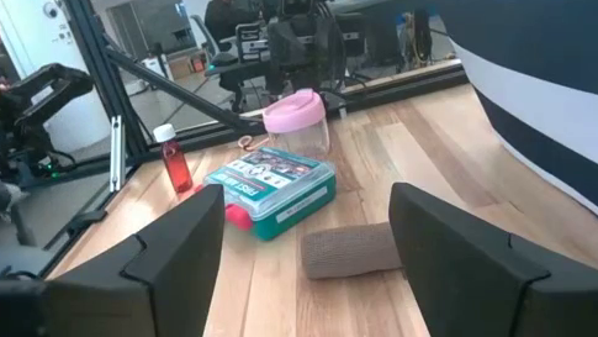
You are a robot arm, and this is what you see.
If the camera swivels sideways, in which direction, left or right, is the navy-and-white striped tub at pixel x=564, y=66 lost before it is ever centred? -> left
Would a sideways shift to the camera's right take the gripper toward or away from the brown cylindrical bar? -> toward
